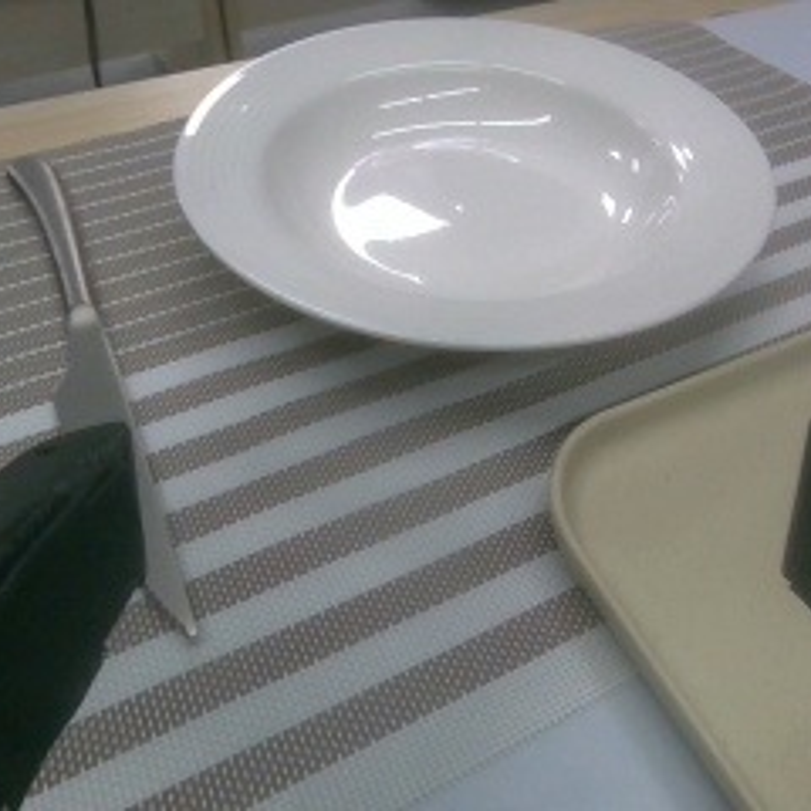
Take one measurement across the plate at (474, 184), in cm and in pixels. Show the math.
True span: about 20.3 cm
Edge pixels: (177, 185), (772, 185)
Apparent span = 772 - 177 = 595 px
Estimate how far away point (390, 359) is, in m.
0.242
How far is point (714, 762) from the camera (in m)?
0.155
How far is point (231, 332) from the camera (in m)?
0.249
